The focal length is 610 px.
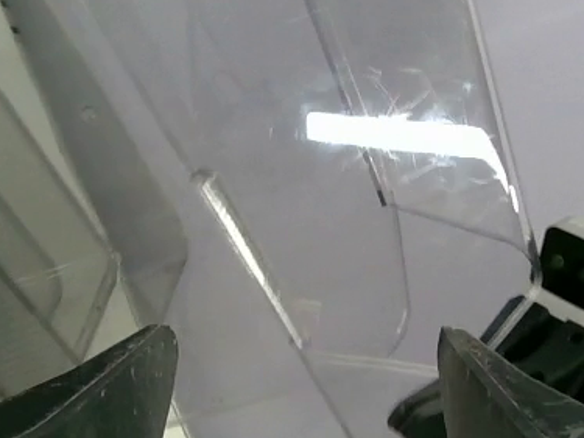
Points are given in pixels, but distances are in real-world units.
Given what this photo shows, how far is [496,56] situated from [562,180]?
150 millimetres

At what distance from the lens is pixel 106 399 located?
106mm

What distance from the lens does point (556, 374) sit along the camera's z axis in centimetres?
28.6

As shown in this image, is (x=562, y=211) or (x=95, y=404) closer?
(x=95, y=404)

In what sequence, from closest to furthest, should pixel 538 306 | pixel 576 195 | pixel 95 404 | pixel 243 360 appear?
pixel 95 404
pixel 538 306
pixel 576 195
pixel 243 360

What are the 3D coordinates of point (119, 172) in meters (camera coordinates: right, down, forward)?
(-0.173, -0.046, 0.630)

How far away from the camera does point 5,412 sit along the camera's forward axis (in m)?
0.091

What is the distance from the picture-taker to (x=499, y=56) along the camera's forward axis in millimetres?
643

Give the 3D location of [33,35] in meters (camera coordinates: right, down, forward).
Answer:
(-0.251, -0.177, 0.623)

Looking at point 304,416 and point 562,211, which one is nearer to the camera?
point 562,211

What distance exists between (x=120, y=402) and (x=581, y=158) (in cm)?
63.9

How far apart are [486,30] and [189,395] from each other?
0.547 metres

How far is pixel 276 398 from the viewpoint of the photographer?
751mm

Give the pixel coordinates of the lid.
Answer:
(354, 125)

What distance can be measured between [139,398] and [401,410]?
162 millimetres

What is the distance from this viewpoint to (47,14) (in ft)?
2.022

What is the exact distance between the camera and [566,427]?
3.14 inches

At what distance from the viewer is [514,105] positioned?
646mm
